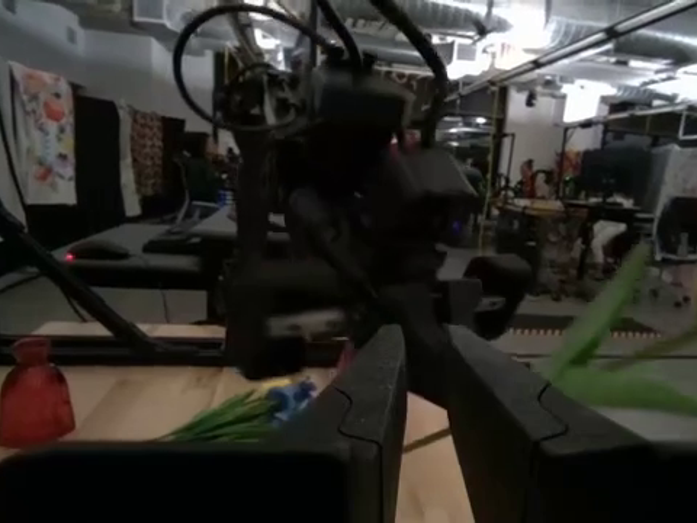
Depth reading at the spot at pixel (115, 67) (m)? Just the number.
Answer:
5.2
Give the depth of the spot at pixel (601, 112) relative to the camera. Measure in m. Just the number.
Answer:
5.2
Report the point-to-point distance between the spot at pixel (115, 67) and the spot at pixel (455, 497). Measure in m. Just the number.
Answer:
5.9
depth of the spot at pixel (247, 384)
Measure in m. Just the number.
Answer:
0.7
